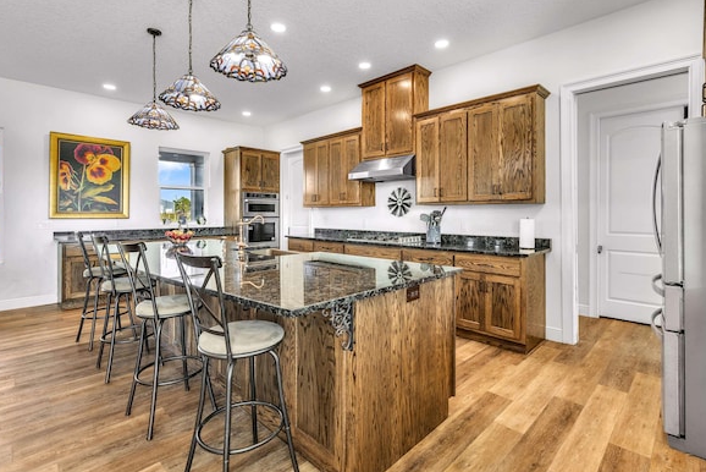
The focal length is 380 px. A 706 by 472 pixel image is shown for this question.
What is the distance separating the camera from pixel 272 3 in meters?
3.15

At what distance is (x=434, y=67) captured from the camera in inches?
177

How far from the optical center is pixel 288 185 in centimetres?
713

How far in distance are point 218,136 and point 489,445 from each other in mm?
6537

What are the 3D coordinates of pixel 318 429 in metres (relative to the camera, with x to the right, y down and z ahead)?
(-0.17, 0.94, 1.84)

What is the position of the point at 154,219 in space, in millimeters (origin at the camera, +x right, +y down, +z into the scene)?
(-3203, -265, 6180)

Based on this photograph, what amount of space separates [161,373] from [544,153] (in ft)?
12.8

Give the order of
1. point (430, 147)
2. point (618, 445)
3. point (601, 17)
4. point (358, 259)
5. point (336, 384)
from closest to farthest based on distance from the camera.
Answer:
1. point (336, 384)
2. point (618, 445)
3. point (358, 259)
4. point (601, 17)
5. point (430, 147)

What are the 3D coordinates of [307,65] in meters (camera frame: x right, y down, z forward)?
(-0.54, -2.01, 4.48)

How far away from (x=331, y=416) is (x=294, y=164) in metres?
5.86

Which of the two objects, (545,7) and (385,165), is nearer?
(545,7)

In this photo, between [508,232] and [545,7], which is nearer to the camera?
[545,7]

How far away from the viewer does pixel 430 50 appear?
159 inches

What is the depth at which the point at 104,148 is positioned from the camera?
5.62 metres

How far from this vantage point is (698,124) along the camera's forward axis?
184 cm

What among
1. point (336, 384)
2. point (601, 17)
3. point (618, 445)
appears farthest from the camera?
point (601, 17)

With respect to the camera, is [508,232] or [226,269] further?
[508,232]

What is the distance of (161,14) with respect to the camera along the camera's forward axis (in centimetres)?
332

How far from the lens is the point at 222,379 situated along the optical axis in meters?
2.65

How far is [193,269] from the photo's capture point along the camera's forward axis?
7.96ft

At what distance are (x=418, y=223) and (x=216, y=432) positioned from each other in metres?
3.40

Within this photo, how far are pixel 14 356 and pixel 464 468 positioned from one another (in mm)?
3814

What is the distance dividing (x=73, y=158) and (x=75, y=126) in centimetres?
46
